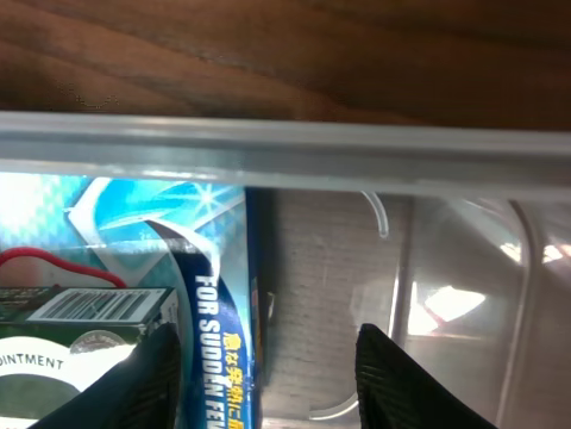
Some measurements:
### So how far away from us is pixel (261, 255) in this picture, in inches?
5.6

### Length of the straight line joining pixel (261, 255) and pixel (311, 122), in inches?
2.0

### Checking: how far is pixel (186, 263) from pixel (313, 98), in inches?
2.7

